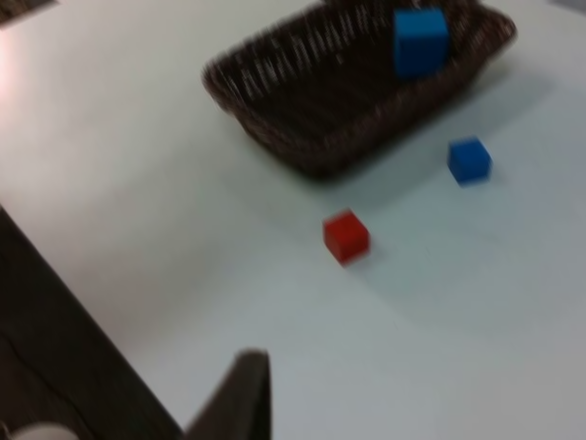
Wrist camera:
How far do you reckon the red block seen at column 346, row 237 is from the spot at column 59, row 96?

about 43.8 cm

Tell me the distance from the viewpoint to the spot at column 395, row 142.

about 59.8 cm

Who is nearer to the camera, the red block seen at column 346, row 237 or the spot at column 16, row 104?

the red block seen at column 346, row 237

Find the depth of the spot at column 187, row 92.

about 69.7 cm

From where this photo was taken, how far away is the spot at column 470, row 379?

about 41.4 cm

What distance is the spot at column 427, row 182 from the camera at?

about 55.4 cm

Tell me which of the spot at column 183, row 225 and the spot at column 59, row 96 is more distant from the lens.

the spot at column 59, row 96

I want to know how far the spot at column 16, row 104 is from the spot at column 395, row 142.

about 46.0 cm

